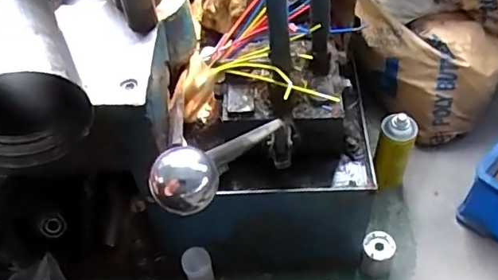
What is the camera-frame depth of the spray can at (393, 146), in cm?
97.4
